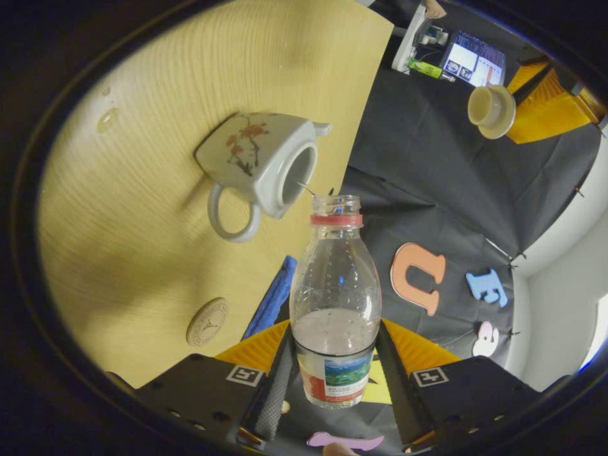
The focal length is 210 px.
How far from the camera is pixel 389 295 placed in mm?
653

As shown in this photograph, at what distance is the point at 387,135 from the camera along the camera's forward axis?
0.693 meters

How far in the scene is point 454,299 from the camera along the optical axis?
1.963ft

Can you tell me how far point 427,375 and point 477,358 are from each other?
1.15 inches

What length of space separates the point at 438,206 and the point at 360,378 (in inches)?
35.20

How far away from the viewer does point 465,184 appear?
70.3 centimetres

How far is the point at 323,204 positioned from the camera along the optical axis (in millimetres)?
111

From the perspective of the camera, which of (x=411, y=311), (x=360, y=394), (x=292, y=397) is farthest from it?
(x=411, y=311)

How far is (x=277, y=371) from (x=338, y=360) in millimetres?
40

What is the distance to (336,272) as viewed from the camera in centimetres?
10.3

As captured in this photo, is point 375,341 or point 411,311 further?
point 411,311

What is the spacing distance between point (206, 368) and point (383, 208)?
793 mm

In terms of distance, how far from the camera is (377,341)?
0.111 m

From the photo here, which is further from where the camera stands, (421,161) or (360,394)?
(421,161)

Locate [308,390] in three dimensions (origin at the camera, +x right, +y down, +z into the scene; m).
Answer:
(-0.003, 0.136, 0.110)

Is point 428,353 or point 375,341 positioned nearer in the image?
point 428,353

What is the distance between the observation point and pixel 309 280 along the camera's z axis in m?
0.107

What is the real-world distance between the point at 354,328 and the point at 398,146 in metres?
0.822

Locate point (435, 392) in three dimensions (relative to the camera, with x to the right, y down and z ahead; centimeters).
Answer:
(4.6, 6.9, 4.1)

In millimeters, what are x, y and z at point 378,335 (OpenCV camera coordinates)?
(47, 79, 113)

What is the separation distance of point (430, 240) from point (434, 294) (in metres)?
0.236

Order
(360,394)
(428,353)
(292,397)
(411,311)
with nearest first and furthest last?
1. (428,353)
2. (360,394)
3. (292,397)
4. (411,311)

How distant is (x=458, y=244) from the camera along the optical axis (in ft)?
2.214
